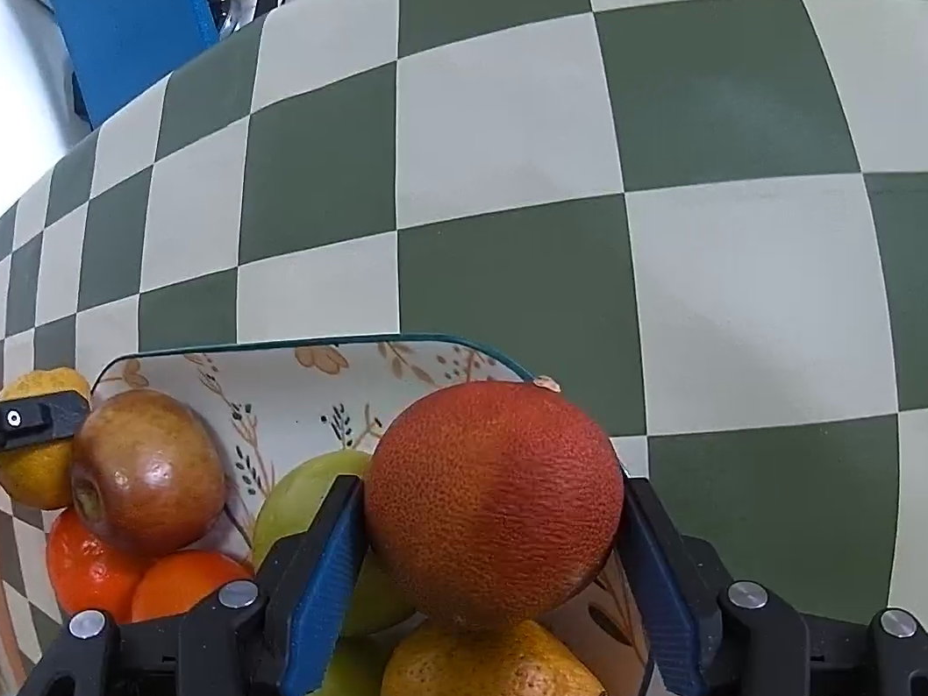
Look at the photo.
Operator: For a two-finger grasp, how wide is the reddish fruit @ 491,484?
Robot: ~49 mm
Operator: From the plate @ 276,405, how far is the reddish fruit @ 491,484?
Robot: ~120 mm
